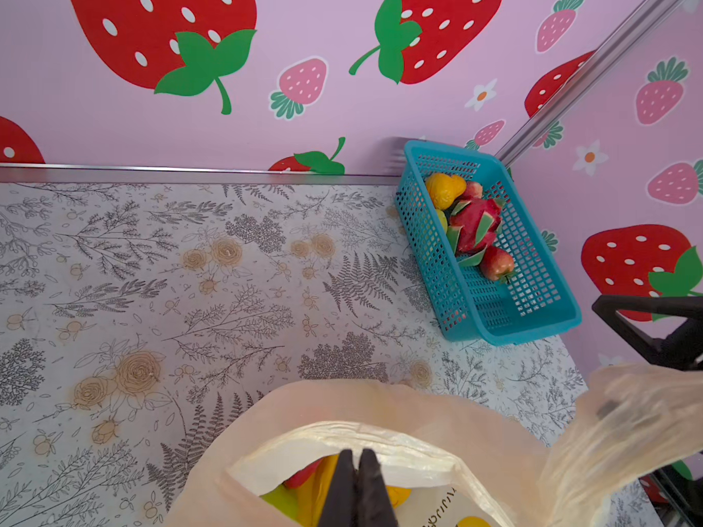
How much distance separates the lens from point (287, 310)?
47.3 centimetres

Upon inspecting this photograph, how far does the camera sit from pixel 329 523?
68 mm

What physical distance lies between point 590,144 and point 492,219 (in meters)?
0.283

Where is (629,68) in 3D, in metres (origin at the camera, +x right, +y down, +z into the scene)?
(0.505, -0.331, 0.623)

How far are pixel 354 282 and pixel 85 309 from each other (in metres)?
0.336

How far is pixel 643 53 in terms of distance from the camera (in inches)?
23.77

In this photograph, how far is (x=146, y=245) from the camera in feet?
1.423

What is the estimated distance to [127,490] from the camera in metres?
0.321

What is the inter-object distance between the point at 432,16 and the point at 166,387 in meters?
0.542

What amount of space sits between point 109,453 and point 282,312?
223mm

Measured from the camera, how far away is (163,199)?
47.2 centimetres

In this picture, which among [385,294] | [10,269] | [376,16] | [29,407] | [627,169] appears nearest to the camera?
[29,407]

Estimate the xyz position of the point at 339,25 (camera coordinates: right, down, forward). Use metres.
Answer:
(-0.015, -0.275, 0.433)

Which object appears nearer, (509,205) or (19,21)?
(19,21)

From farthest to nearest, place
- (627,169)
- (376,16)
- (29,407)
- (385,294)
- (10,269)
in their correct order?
(627,169) → (385,294) → (376,16) → (10,269) → (29,407)

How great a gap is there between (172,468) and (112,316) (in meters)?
0.165

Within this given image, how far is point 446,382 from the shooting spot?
53.1 centimetres

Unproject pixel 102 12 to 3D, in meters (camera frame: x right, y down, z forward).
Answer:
(-0.239, -0.225, 0.340)

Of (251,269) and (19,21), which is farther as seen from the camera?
(251,269)

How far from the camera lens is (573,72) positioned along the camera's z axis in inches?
26.54

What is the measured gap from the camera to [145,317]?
39.6 cm

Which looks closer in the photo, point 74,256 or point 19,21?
point 19,21

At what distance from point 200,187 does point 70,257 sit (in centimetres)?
17.6
